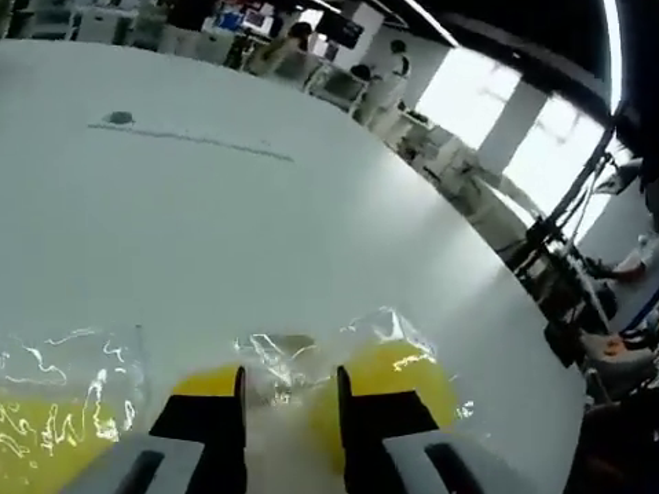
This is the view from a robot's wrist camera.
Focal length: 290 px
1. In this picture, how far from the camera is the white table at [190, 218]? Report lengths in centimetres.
21.0 centimetres
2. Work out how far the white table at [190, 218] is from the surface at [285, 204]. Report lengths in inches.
4.3 inches
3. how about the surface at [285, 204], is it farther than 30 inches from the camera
no
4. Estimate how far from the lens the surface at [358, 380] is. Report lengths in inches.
3.9 inches
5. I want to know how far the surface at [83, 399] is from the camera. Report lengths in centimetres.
8.3 centimetres
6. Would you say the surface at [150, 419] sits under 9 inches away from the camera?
yes
